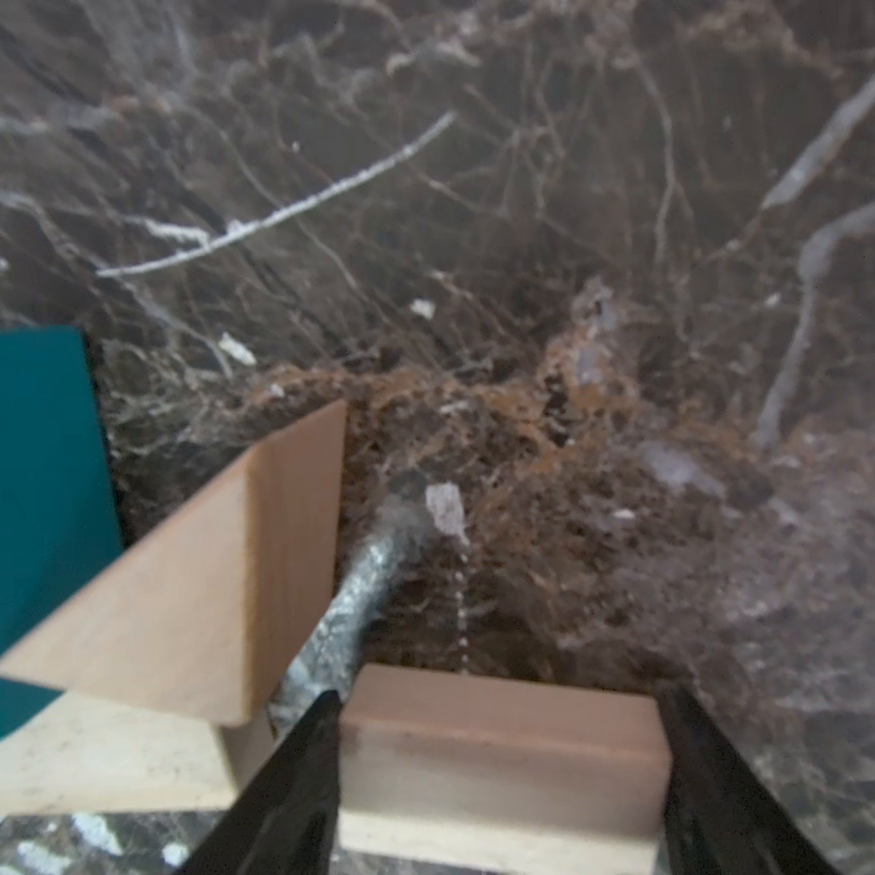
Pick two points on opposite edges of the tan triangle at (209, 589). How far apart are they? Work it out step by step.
Actual span ~ 2.7 cm
Edge pixels: (157, 526), (281, 674)
Span in pixels = sqrt((281 - 157)**2 + (674 - 526)**2) = 193 px
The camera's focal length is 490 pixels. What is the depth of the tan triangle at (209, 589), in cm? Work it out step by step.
Distance from the camera = focal length * actual span / span in pixels = 490 * 2.7 / 193 = 6.9 cm
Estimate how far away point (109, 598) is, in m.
0.07
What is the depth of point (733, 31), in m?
0.07
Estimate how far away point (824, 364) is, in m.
0.08
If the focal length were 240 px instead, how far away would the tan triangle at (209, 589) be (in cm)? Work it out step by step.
Distance from the camera = focal length * actual span / span in pixels = 240 * 2.7 / 193 = 3.4 cm
